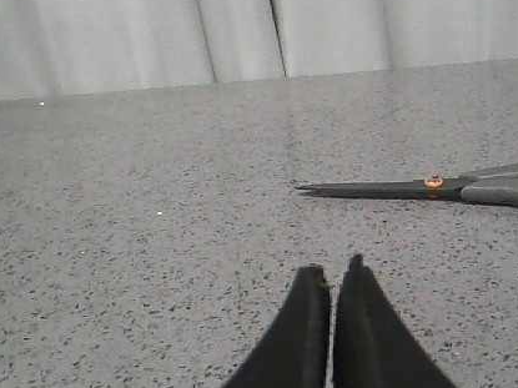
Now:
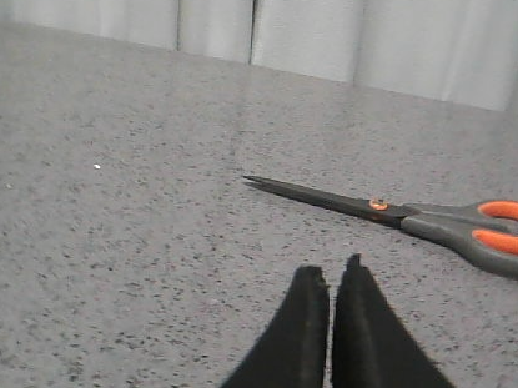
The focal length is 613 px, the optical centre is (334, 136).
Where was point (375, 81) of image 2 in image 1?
[411, 60]
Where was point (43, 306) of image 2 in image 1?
[133, 358]
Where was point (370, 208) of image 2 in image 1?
[426, 188]
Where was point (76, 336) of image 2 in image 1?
[168, 379]
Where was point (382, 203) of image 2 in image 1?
[437, 180]
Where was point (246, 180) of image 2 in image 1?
[300, 191]
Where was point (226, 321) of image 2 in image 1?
hidden
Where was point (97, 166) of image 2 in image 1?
[160, 213]
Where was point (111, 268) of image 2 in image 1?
[189, 307]
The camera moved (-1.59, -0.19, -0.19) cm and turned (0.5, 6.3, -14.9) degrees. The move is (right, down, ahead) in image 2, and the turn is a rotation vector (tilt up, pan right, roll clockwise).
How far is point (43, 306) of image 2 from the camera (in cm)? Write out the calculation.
In image 1: (133, 358)
Lens distortion: small
Without the rotation = (133, 358) rotated by (-0.5, -6.3, 14.9) degrees = (0, 304)
Disparity in x = 0 − 43 = -43 px
Pixels from centre = 0 − 334 = -334 px
Depth = (focal length × move right − pixels from centre × move ahead) ÷ disparity = (613 × (-1.59) − (-334) × (-0.19)) ÷ (-43) = (-974.67 − 63.46) ÷ (-43) = -1038.13 ÷ (-43) = 24.1 cm
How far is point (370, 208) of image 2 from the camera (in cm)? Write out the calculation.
In image 1: (426, 188)
Lens distortion: small
Without the rotation = (426, 188) rotated by (-0.5, -6.3, 14.9) degrees = (342, 206)
Disparity in x = 342 − 370 = -28 px
Pixels from centre = 342 − 334 = 8 px
Depth = (focal length × move right − pixels from centre × move ahead) ÷ disparity = (613 × (-1.59) − 8 × (-0.19)) ÷ (-28) = (-974.67 − (-1.52)) ÷ (-28) = -973.15 ÷ (-28) = 34.8 cm
